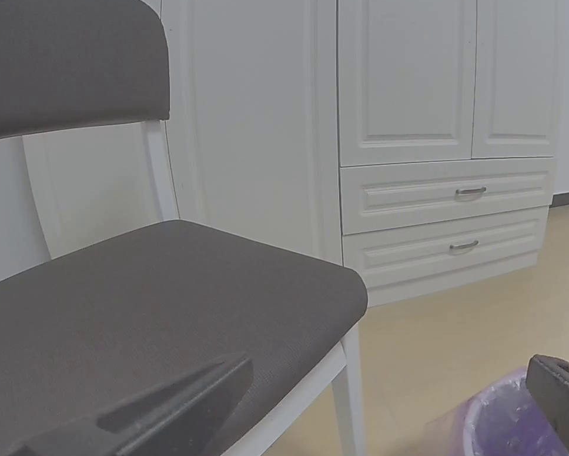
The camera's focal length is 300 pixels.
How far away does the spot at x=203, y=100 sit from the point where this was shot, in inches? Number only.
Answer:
26.5
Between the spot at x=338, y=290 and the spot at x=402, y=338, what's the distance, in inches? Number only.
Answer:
24.4
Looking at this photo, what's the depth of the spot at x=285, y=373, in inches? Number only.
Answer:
7.4
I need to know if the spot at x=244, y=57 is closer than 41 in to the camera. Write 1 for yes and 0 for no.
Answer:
1
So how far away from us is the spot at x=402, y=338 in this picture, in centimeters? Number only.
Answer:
76.0
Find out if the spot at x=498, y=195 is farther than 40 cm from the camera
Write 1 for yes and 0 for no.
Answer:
1
